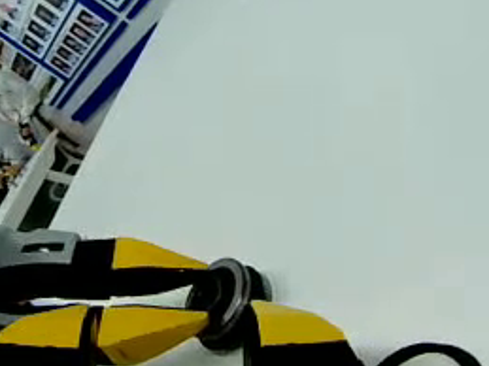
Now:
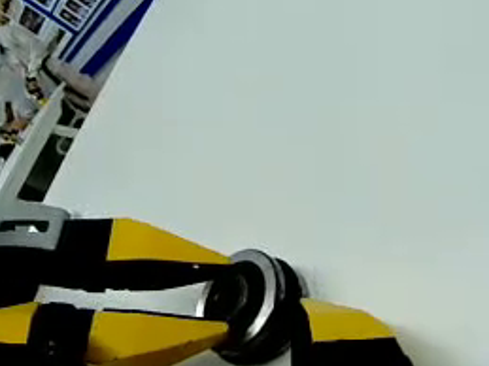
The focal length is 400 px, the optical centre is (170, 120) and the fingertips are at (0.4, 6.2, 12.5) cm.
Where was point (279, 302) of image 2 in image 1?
[245, 298]
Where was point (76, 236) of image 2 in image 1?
[86, 254]
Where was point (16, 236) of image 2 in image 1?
[38, 255]
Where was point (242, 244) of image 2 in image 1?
[219, 254]
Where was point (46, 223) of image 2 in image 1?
[61, 244]
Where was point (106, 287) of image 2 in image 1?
[111, 295]
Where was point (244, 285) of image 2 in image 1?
[219, 286]
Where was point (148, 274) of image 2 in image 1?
[144, 281]
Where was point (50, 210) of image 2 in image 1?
[64, 234]
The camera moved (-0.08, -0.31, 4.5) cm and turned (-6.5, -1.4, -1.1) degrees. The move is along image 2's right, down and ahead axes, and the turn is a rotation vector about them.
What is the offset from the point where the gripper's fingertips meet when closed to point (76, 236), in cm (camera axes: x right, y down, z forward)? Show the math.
Same point in image 1: (86, 254)
Lens distortion: too large to triangulate
Depth by eye ≈ 15.5 cm
Right of the camera ≈ -3.8 cm
Down from the camera ≈ 4.8 cm
From the fingertips = (right, down, depth) − fingertips = (-3.8, 4.8, 15.5) − (0.4, 6.2, 12.5) = (-4.2, -1.4, 3.0) cm
Between the fingers? no
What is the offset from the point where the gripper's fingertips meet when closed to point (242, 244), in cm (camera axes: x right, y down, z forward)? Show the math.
Same point in image 1: (219, 254)
Lens distortion: too large to triangulate
Depth by eye ≈ 17.9 cm
Right of the camera ≈ 3.4 cm
Down from the camera ≈ 5.8 cm
From the fingertips = (right, down, depth) − fingertips = (3.4, 5.8, 17.9) − (0.4, 6.2, 12.5) = (3.0, -0.4, 5.4) cm
Between the fingers? no
